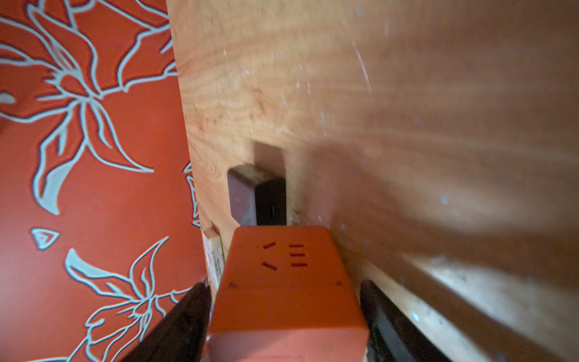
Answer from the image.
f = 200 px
Input: For this photo, is the surface at x=270, y=235 or the surface at x=191, y=330 closer to the camera?
Output: The surface at x=191, y=330
Input: Is the distance from the camera to the surface at x=104, y=150 smaller than the distance from the camera to the surface at x=463, y=18? Answer yes or no.
Output: No
Input: Say whether the surface at x=79, y=100 sits closer to the lens than the surface at x=380, y=186 does. Answer yes or no.
Output: No
Input: From the surface at x=79, y=100, how far is the surface at x=191, y=330?
Output: 45.8 cm
Input: What distance is the surface at x=261, y=187 from the camera at?
Output: 14.6 cm
Input: what's the real distance the surface at x=463, y=18 to the surface at x=104, y=150
Output: 51.7 cm
